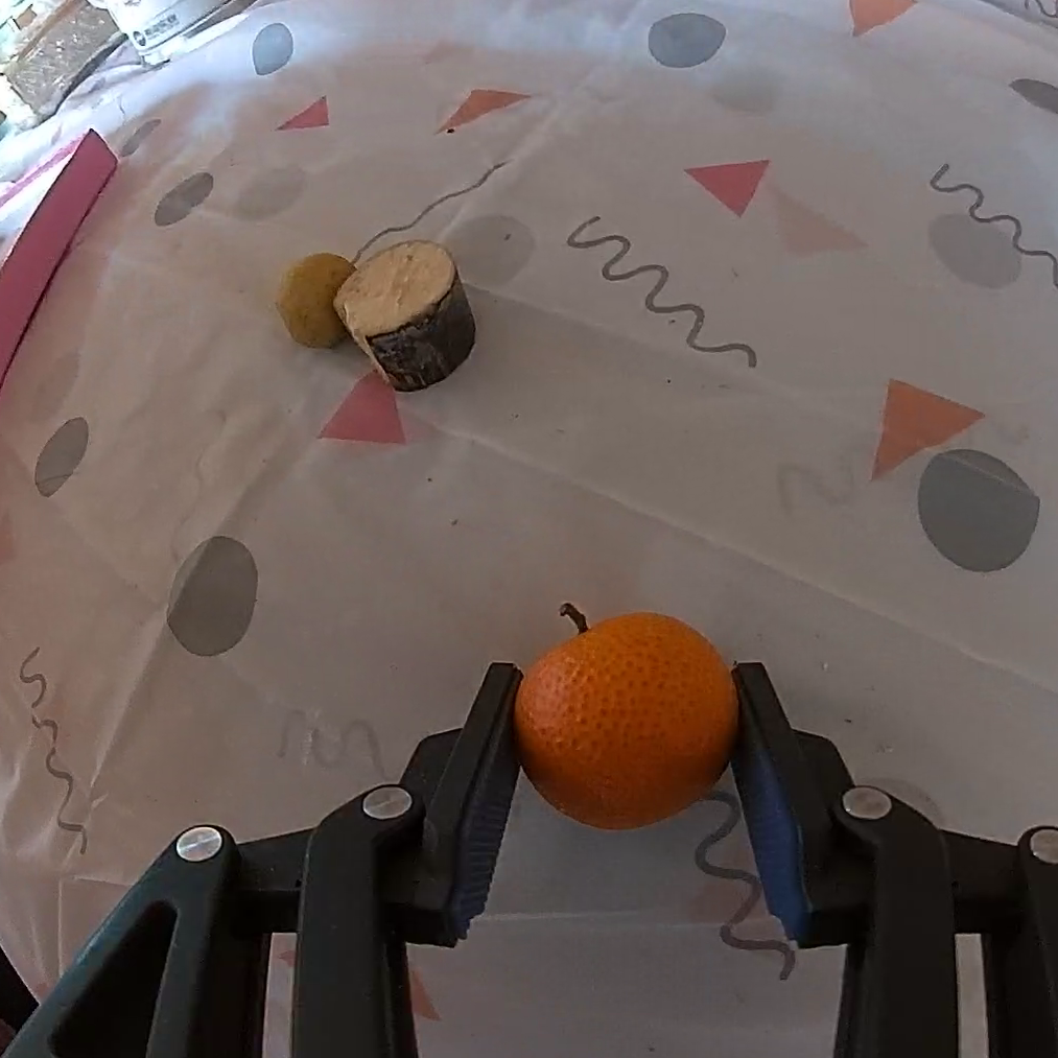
Would it be accurate to say the orange seen at 629,711 is farther from the camera than the small yellow fruit seen at 310,282?
(1) no (2) yes
-> (1)
Spin the picture a full turn in its own plane. Which side of the small yellow fruit seen at 310,282 is the orange seen at 629,711 on then, right or left?
(1) right (2) left
-> (1)
If the orange seen at 629,711 were moved slightly rightward in the frame, would it get farther from the small yellow fruit seen at 310,282 in the image?
(1) no (2) yes
-> (2)
In a NumPy image array indexed as img[row, col] with row 0 at the top, is the row index of the small yellow fruit seen at 310,282 larger than that of the orange seen at 629,711?
(1) yes (2) no
-> (2)
